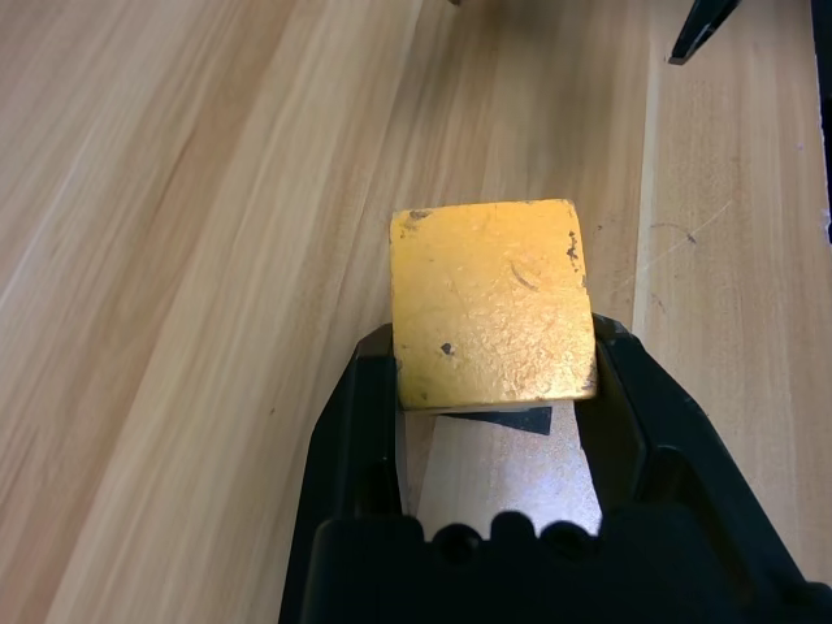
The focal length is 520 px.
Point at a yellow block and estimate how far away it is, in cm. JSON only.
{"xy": [492, 317], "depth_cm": 11.2}
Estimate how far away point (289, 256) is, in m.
0.259
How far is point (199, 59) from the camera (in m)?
0.307
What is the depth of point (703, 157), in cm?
26.7
